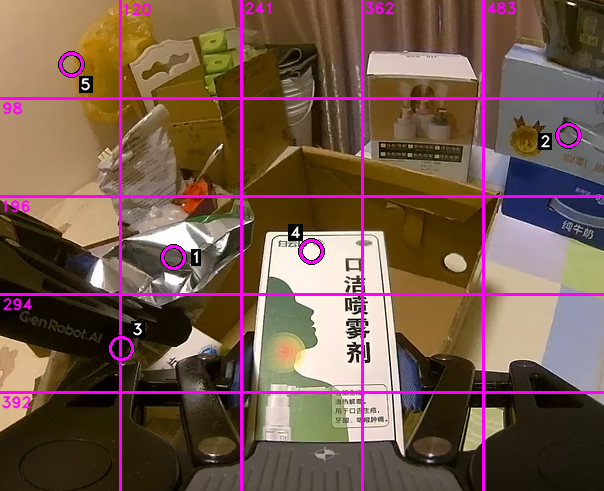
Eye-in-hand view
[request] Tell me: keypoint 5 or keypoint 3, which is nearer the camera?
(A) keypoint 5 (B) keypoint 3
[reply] B
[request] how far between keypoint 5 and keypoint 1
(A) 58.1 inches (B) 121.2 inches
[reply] A
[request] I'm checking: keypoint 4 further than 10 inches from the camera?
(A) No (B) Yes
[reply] A
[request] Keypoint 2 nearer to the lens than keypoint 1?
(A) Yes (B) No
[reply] B
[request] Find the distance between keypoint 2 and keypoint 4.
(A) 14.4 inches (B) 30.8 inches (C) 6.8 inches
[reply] A
